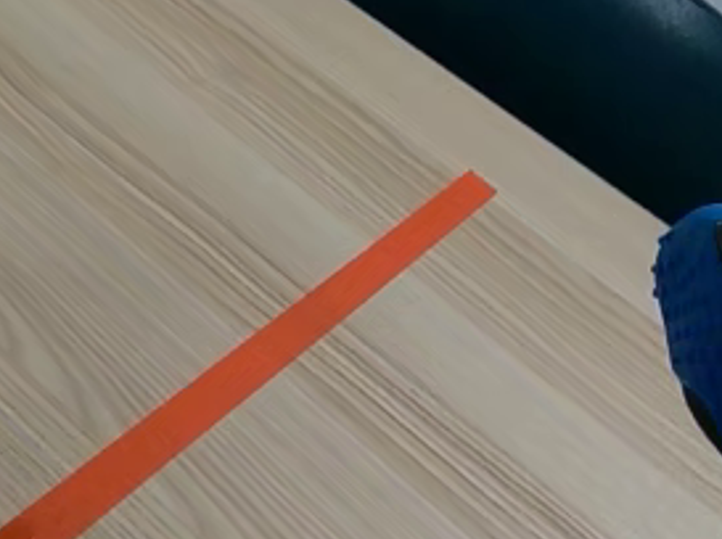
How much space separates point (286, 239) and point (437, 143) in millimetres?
122

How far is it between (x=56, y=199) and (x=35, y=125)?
4.8cm

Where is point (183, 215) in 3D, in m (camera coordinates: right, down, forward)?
(-0.082, -0.026, 0.478)

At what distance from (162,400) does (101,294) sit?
5.7 centimetres

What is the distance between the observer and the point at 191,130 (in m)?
0.52

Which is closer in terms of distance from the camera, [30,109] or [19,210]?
[19,210]

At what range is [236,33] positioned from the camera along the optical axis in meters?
0.58

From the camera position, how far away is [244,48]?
57.2cm

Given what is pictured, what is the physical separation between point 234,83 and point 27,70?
0.11 meters

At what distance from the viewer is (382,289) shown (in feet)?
1.59

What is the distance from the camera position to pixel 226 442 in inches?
16.13

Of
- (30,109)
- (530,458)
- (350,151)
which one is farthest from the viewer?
(350,151)

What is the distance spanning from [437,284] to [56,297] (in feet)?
0.58

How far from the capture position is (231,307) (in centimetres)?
45.3

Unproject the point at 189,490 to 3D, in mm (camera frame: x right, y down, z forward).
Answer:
(-65, 82, 391)

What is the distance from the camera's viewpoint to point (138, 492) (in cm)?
38.5

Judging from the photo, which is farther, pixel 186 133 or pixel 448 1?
pixel 448 1

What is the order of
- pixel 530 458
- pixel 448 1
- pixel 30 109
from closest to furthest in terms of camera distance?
pixel 530 458 → pixel 30 109 → pixel 448 1

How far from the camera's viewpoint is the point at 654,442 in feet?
1.56

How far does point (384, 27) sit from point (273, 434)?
0.30 m

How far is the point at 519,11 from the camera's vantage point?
630 millimetres

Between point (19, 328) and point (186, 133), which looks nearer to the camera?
point (19, 328)

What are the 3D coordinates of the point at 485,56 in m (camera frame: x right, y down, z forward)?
(0.077, -0.133, 0.640)
